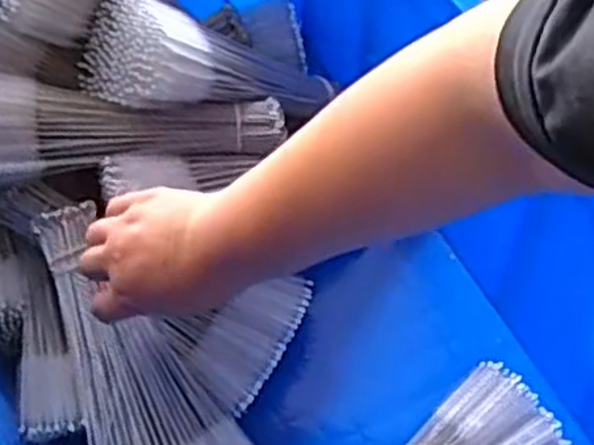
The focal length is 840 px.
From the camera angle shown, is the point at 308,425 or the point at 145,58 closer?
the point at 145,58

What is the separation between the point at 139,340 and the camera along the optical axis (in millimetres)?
623

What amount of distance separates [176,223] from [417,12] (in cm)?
24.9

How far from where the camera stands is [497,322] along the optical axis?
0.68 m

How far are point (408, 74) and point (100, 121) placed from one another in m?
0.33

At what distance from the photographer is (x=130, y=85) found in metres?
0.61

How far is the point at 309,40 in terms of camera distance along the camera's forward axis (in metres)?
0.83

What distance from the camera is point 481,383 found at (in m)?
0.61

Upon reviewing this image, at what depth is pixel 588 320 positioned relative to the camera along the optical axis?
650 mm

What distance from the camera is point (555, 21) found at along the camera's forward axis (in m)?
0.29

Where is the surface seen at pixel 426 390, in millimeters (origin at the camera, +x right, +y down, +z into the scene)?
(106, 137, 693)

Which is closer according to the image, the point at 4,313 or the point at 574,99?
the point at 574,99

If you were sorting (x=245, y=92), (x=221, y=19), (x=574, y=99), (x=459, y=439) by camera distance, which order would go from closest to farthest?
(x=574, y=99) < (x=459, y=439) < (x=245, y=92) < (x=221, y=19)

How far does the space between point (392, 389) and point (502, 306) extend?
0.370 ft

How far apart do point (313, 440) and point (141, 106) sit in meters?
0.30

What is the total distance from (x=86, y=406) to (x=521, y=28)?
16.52 inches

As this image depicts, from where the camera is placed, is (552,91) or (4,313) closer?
(552,91)

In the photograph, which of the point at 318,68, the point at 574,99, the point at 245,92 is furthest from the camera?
the point at 318,68

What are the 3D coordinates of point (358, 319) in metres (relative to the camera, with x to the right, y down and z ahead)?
(0.052, 0.083, 0.721)

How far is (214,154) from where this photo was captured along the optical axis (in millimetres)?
655

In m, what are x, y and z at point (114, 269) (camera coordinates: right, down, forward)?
(-0.115, 0.030, 0.530)

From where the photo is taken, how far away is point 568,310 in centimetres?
65.6

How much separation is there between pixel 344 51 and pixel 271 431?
13.58 inches
